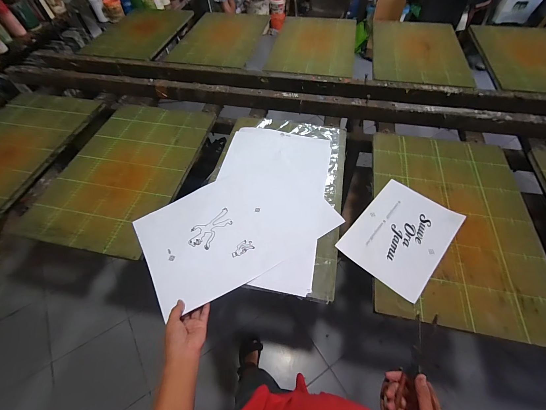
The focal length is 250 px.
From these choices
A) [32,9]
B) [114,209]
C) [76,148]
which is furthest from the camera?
[32,9]

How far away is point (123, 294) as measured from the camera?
1.400 metres

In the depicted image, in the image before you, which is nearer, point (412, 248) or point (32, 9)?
point (412, 248)

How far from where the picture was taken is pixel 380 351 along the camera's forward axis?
1204 mm

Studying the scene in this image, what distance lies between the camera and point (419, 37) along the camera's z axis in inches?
47.45

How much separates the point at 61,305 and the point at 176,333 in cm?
147.9

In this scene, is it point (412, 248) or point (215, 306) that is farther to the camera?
point (215, 306)

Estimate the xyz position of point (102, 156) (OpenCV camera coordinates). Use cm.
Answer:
(-56.1, -15.8, 82.0)

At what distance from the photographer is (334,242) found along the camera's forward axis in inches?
24.95

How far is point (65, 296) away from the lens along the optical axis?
4.828ft

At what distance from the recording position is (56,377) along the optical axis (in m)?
1.256

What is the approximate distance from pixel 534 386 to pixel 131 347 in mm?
2042

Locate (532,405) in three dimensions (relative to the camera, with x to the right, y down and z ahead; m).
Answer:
(1.220, 0.942, 1.171)

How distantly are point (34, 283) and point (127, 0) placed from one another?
7.020 feet

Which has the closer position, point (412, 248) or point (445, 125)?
point (412, 248)

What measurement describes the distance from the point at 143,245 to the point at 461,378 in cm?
155.8

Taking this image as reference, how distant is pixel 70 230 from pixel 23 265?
4.453 ft

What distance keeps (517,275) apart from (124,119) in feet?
4.132

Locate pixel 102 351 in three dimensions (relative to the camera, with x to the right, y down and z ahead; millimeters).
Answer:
(-905, 779, 1326)

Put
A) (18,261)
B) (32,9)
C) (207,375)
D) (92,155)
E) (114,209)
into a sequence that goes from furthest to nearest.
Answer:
(32,9), (18,261), (207,375), (92,155), (114,209)

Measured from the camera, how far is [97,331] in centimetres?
134.6

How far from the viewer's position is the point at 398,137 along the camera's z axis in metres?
0.823

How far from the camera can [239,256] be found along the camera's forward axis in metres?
0.619
